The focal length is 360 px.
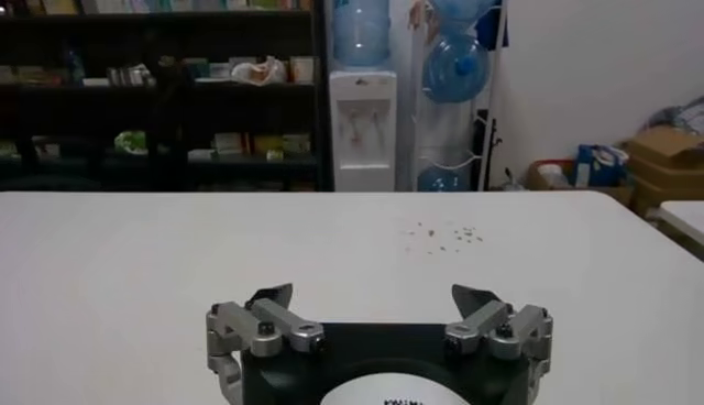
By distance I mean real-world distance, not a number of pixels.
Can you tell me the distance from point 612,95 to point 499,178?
0.748 meters

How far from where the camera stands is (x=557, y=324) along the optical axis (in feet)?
1.227

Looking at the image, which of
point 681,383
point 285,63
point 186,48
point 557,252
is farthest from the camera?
point 186,48

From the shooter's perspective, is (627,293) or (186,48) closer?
(627,293)

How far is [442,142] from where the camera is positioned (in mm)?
2072

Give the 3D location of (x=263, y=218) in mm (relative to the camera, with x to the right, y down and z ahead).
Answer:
(-154, 24, 599)

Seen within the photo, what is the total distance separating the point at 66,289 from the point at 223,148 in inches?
63.62

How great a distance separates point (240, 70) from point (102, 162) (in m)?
0.827

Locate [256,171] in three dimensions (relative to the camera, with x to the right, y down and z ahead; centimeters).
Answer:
(-58.4, -19.3, 211.9)

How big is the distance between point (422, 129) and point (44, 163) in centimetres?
200.0

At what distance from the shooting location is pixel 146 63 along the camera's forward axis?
1286 millimetres

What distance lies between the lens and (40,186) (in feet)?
3.584

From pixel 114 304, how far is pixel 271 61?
1.360 metres

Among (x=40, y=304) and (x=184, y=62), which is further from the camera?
(x=184, y=62)

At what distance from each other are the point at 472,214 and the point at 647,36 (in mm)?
1975

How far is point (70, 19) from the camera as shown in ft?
5.480

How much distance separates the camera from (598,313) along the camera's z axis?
386mm

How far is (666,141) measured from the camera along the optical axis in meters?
1.771

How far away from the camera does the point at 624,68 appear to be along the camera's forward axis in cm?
188.4

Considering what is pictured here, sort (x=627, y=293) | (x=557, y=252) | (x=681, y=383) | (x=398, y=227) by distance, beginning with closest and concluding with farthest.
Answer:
(x=681, y=383), (x=627, y=293), (x=557, y=252), (x=398, y=227)

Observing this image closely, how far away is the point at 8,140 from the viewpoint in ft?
6.464

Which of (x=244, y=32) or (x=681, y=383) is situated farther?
(x=244, y=32)

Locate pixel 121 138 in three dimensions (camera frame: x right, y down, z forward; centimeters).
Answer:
(-119.6, -33.5, 182.1)
